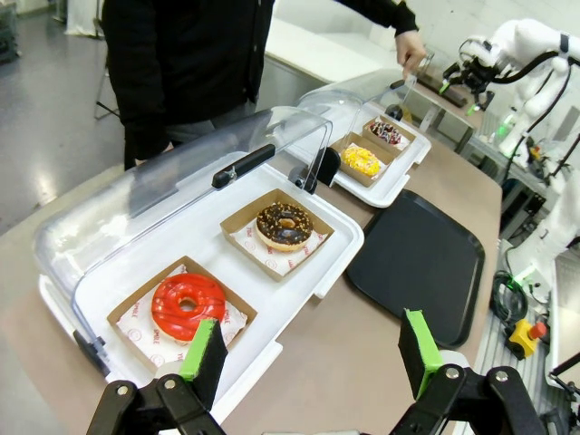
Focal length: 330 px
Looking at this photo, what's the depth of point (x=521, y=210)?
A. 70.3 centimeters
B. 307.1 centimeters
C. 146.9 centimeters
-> C.
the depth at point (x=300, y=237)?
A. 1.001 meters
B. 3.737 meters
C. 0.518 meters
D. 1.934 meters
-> C.
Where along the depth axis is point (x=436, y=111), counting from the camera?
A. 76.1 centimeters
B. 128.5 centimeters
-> B.
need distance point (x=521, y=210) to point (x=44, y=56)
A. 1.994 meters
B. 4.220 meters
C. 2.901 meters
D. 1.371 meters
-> B.
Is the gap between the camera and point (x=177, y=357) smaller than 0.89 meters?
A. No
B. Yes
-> B.
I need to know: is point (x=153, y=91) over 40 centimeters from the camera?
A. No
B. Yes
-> B.
